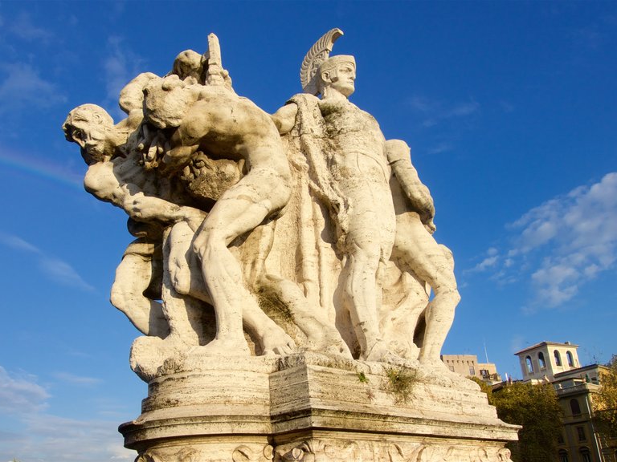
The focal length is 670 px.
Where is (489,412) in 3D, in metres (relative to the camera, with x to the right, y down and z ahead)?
(1.72, 1.73, 6.46)

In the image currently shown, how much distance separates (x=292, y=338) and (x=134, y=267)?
1.85 m

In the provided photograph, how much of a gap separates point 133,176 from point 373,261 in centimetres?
257

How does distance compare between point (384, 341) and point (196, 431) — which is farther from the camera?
point (384, 341)

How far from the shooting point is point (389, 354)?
589 centimetres

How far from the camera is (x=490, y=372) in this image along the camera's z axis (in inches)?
2887

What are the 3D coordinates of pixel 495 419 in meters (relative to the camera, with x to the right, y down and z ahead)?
(1.77, 1.79, 6.44)

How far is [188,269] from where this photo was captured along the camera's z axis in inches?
230

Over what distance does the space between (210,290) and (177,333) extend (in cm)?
57

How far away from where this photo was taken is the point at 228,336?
5.39 meters

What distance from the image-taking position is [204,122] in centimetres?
598

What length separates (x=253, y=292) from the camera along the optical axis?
6.24 meters

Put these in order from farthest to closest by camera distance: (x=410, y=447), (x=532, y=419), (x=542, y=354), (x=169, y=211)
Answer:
(x=542, y=354) → (x=532, y=419) → (x=169, y=211) → (x=410, y=447)

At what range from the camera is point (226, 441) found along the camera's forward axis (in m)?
4.62

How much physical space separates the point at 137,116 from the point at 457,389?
13.8 ft

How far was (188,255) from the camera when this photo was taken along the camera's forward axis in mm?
5912

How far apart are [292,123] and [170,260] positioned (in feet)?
6.95

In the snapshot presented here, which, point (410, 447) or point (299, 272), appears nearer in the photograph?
point (410, 447)

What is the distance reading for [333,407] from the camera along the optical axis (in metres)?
4.76

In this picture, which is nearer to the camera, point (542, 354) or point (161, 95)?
point (161, 95)

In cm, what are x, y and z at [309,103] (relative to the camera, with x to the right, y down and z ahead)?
(1, -138, 726)

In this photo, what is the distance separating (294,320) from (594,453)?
44.6 m

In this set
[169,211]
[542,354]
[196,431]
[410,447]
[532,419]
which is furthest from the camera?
[542,354]
